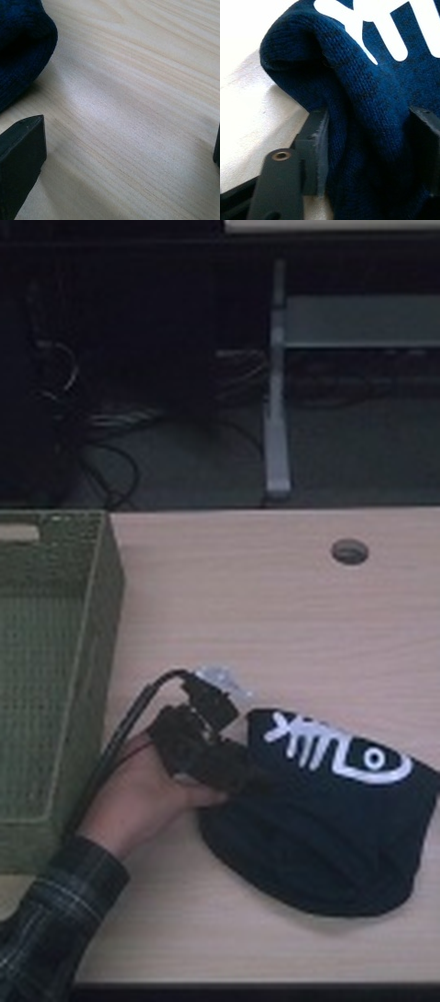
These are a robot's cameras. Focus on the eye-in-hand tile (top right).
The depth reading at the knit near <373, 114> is 3.1 inches.
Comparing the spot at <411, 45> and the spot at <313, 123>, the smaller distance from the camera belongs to the spot at <313, 123>.
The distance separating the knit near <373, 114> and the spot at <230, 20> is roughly 4.0 inches.
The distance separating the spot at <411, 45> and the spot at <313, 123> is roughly 2.7 inches.
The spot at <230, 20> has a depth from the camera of 4.8 inches.
